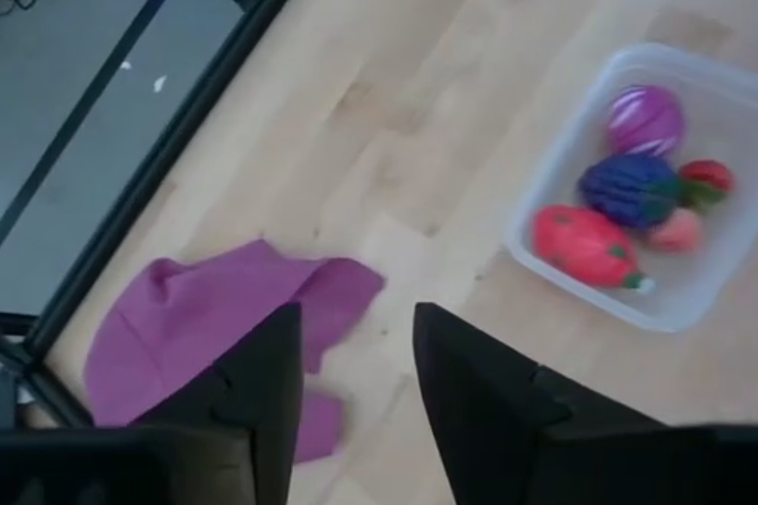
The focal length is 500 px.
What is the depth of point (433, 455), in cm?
36.5
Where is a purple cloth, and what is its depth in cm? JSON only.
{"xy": [221, 333], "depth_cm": 40.5}
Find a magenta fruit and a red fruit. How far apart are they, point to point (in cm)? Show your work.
Magenta fruit: at (642, 119), depth ≈ 32.5 cm
Red fruit: at (583, 244), depth ≈ 32.1 cm
Gap across the image ≈ 9.4 cm
Depth gap = 32.5 - 32.1 = 0.4 cm
Total distance = sqrt(gap across the image^2 + depth gap^2) = sqrt(9.4^2 + 0.4^2) = 9.4 cm
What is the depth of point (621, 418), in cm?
5.9
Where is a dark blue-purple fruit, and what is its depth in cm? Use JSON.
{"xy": [633, 188], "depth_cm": 31.7}
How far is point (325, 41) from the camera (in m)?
0.465
